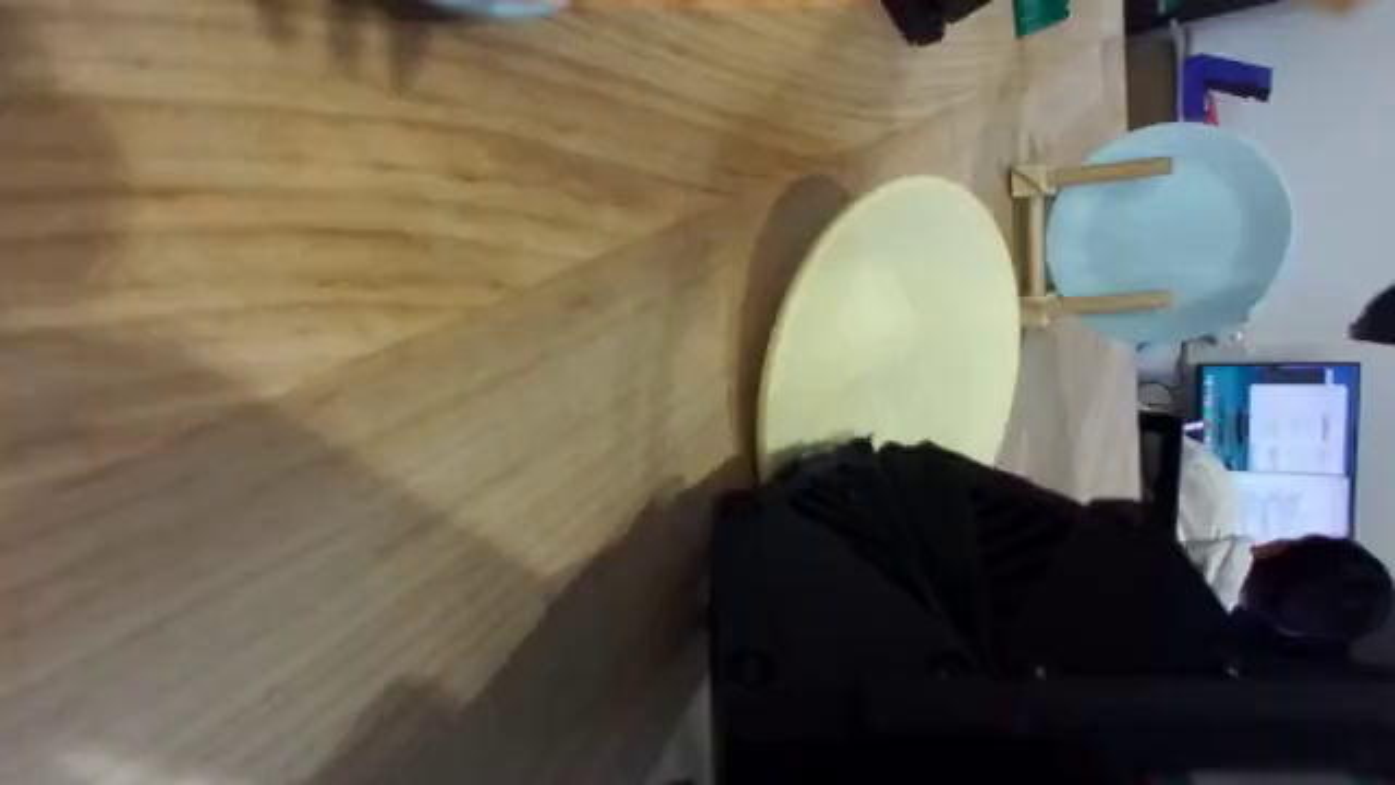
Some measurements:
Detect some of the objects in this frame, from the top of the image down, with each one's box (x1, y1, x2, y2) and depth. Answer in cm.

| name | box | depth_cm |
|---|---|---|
| light blue plate | [1046, 124, 1293, 342] | 41.0 |
| computer monitor | [1188, 362, 1360, 543] | 210.8 |

